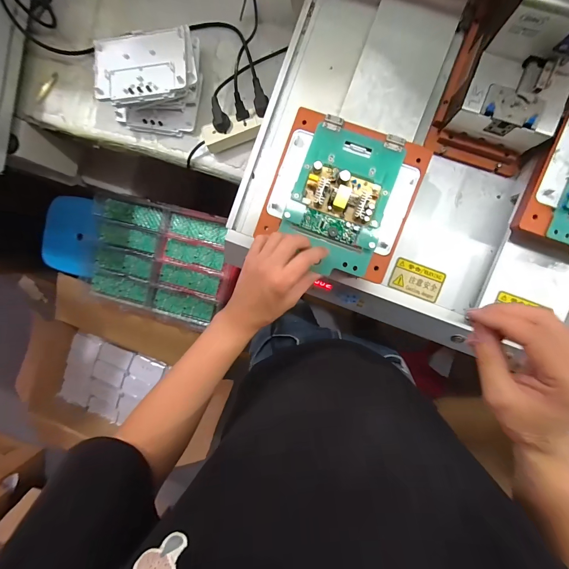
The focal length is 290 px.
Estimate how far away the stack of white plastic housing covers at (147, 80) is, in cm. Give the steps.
Edges: (172, 27), (172, 136)
Actual span ~ 22.8 cm
Span in pixels = 136 - 27 = 109 px
Distance = focal length * actual span / span in pixels = 290 * 22.8 / 109 = 60.7 cm
